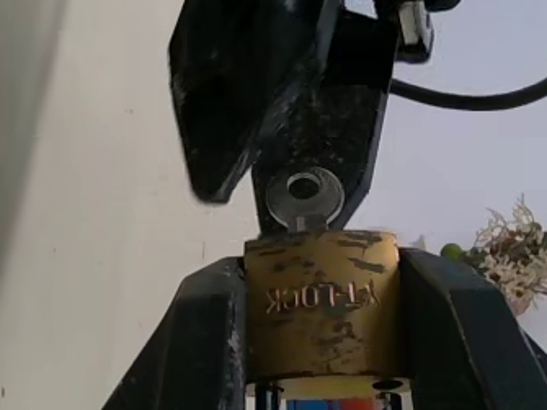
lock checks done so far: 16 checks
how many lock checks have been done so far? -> 16 checks have been done so far.
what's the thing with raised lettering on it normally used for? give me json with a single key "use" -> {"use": "locking things so they can't be opened without a key"}
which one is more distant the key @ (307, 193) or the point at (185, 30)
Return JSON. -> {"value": "key @ (307, 193)"}
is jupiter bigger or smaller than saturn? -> jupiter is bigger than saturn.
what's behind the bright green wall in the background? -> the wall is whitish, not green
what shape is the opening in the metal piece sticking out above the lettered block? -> it's a round hole.
